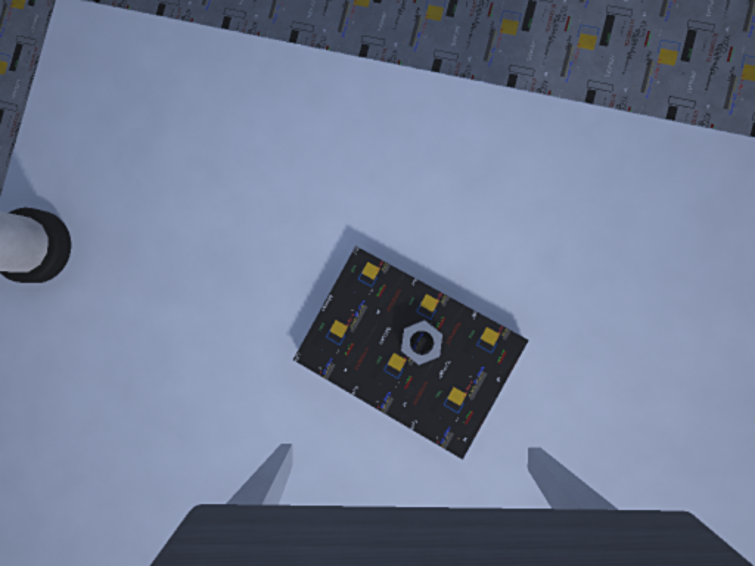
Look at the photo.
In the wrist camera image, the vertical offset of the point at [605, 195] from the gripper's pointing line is 11.9 cm up.
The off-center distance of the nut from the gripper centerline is 3.9 cm right.
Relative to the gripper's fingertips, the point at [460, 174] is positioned 8.3 cm right, 14.4 cm up and 34.9 cm forward.
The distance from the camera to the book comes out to 42.6 cm.
